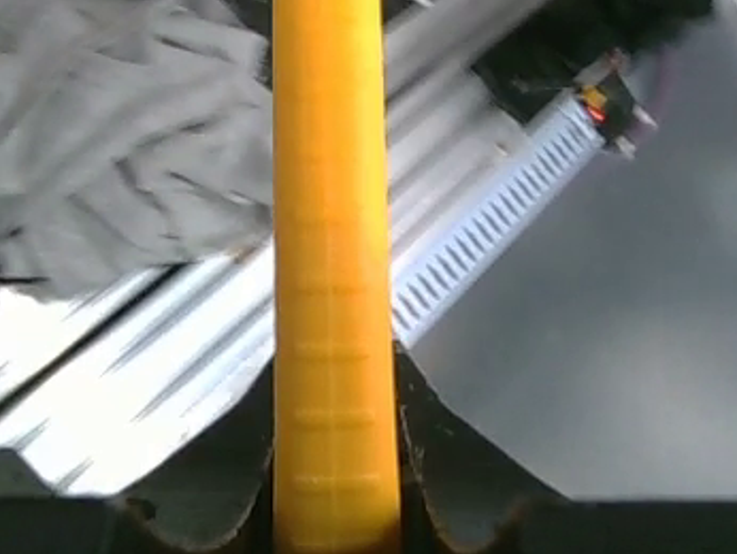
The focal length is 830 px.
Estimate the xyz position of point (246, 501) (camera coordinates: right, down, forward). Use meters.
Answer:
(-0.011, 0.021, 0.078)

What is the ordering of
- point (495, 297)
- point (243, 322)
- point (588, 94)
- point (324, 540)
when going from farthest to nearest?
point (588, 94) > point (495, 297) > point (243, 322) > point (324, 540)

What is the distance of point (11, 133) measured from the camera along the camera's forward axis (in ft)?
1.302

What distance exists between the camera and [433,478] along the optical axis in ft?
0.280

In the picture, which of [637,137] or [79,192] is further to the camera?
[637,137]

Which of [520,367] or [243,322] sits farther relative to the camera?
[520,367]

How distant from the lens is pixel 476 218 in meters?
0.597

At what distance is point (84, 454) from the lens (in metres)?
0.433

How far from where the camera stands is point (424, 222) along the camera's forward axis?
572 millimetres

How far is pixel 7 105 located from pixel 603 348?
0.453m

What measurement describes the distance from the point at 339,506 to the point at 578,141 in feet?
2.051

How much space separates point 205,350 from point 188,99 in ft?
0.472

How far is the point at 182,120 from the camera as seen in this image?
1.382 feet

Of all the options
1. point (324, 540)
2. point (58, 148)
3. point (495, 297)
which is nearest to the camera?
point (324, 540)

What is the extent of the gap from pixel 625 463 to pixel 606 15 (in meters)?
0.333

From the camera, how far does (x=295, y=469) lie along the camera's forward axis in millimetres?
81

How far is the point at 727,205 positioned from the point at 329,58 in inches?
29.34

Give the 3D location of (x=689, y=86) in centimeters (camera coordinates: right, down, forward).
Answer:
(29.5, -17.5, 75.7)

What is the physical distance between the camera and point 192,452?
3.60 inches

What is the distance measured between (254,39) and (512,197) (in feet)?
0.812

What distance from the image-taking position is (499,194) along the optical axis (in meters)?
0.611

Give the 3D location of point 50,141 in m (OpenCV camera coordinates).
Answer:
(-0.156, -0.066, 0.401)
